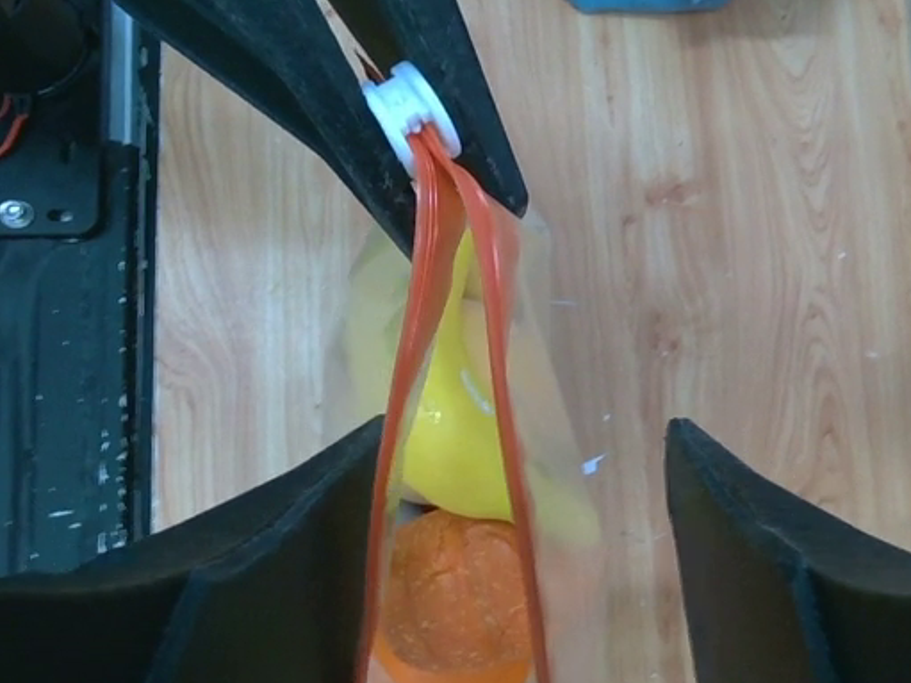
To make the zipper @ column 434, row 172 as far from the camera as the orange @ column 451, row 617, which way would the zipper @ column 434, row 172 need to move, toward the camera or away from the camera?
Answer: away from the camera
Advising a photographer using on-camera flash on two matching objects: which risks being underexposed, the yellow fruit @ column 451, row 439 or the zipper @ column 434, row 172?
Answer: the yellow fruit
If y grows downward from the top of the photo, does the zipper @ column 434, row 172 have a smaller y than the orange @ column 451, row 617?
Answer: yes
